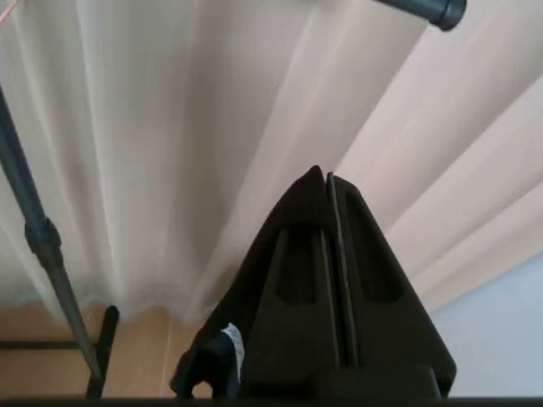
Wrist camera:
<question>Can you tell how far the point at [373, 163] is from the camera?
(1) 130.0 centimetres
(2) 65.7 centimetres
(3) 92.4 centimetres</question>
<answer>2</answer>
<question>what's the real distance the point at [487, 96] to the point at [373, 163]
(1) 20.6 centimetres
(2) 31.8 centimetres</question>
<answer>1</answer>
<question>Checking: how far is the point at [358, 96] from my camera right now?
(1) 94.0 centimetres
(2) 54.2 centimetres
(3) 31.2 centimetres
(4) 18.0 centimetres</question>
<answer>2</answer>
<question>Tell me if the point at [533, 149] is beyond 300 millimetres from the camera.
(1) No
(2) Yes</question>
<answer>2</answer>
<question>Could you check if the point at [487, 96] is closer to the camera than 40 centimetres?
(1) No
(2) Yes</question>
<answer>1</answer>
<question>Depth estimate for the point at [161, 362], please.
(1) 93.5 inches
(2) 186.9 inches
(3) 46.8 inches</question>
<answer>3</answer>
